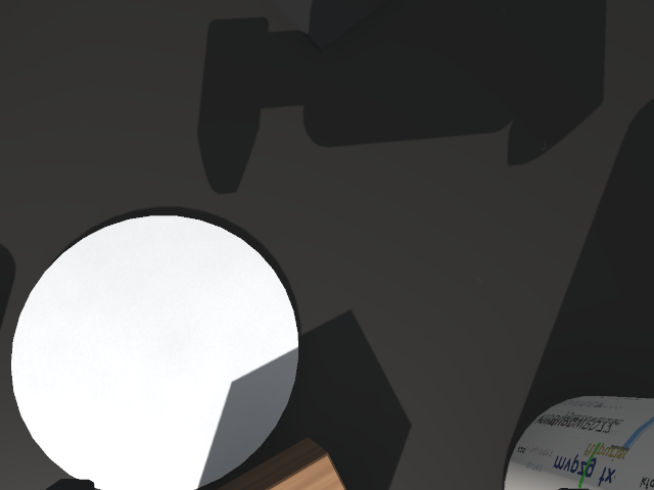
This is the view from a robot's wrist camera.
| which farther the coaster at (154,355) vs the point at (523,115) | point at (523,115) |
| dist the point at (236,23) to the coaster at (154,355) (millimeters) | 130 |
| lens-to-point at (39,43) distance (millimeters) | 208 |
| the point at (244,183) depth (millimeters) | 208 |
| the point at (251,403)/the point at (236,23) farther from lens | point at (236,23) |
